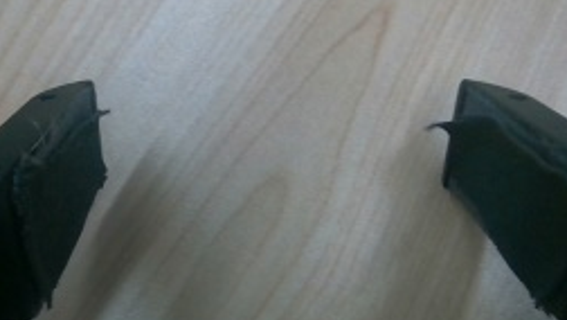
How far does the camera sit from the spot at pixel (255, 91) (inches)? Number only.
4.4
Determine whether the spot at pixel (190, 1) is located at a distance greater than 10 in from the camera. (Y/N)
N
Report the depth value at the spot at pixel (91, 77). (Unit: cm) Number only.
11.4
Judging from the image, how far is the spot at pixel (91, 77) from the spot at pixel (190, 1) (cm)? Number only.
3.1
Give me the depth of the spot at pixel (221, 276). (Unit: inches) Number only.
4.0
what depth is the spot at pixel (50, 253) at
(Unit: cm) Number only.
7.2
